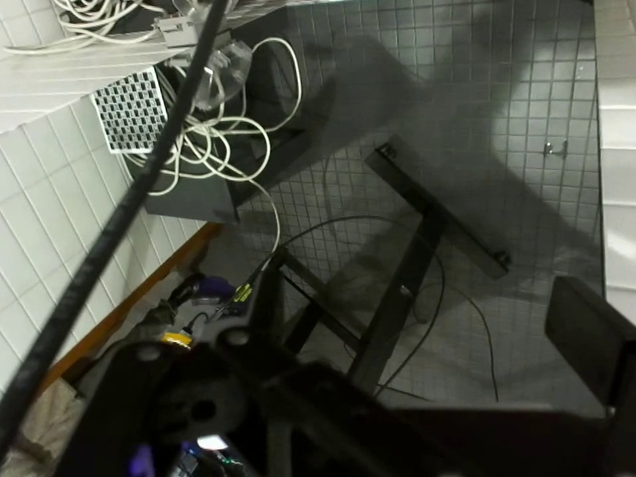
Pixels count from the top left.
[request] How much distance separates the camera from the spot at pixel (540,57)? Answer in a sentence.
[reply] The camera depth at the spot at pixel (540,57) is 118.5 centimeters.
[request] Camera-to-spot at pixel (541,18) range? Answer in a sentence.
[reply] In this image, the depth of the spot at pixel (541,18) is roughly 113.8 centimeters.
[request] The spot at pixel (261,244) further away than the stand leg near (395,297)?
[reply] Yes.
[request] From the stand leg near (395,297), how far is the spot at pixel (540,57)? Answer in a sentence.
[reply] The estimated distance from the spot at pixel (540,57) to the stand leg near (395,297) is 69.0 centimeters.
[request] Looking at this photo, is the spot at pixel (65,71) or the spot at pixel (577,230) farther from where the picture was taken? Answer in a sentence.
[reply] Of the pair the spot at pixel (65,71) and the spot at pixel (577,230), the one farther out is the spot at pixel (577,230).
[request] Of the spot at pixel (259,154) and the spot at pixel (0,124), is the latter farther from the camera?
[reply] No.
